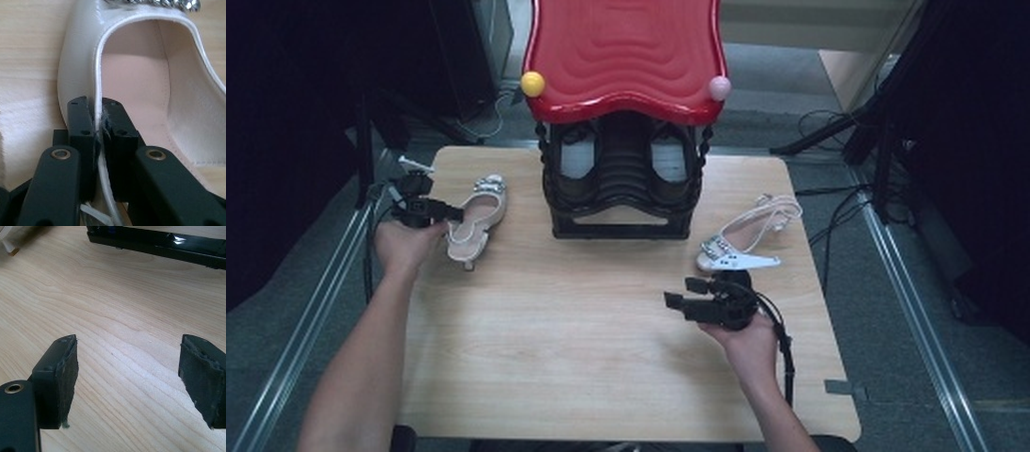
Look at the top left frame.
### i need the depth for the shoe at (x=143, y=86)
Roughly is fine.
17cm

### What depth would a depth sensor at the camera report for the spot at pixel (x=15, y=137)? Roughly is fine.
12cm

### What's the camera's distance to the spot at pixel (x=31, y=66)? Roughly is fine.
13cm

### Say the depth of the spot at pixel (x=78, y=162). Roughly is fine.
7cm

### What distance is the spot at pixel (x=8, y=80) from the camera at? Roughly is fine.
13cm

